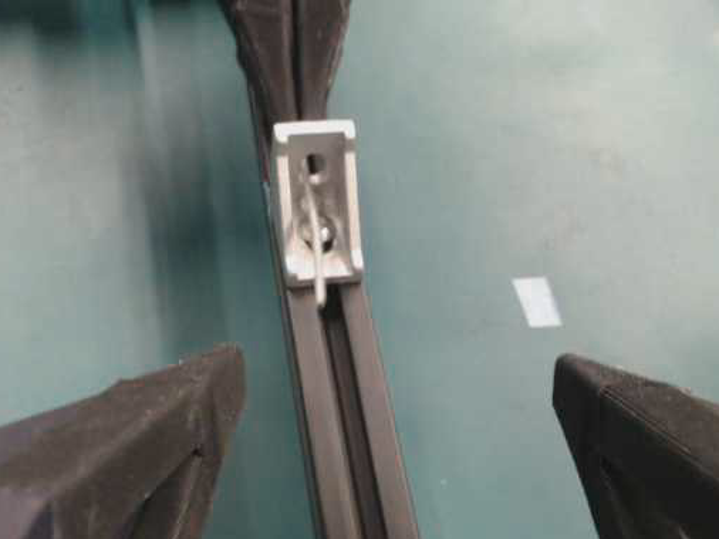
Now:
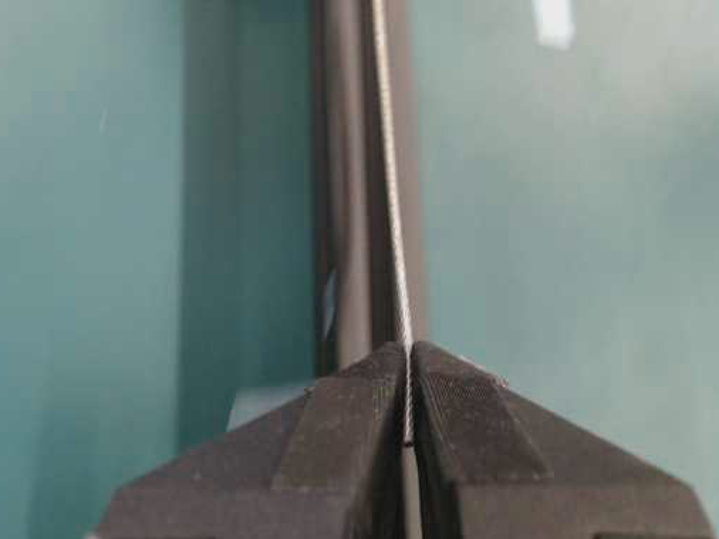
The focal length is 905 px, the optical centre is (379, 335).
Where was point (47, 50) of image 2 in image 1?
hidden
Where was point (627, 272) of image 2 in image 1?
out of view
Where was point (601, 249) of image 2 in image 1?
hidden
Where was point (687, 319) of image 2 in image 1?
out of view
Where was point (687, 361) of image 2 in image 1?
out of view
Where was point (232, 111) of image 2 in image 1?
[231, 495]
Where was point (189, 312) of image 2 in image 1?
out of view
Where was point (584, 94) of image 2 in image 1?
hidden
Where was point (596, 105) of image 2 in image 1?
hidden
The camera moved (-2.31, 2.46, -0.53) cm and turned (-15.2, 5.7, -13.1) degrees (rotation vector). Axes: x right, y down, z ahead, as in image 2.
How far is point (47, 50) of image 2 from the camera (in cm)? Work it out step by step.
In image 1: hidden, so can't triangulate
Depth: about 21.3 cm
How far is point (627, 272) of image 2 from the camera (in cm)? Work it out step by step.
In image 1: out of view, so can't triangulate
Depth: about 24.8 cm
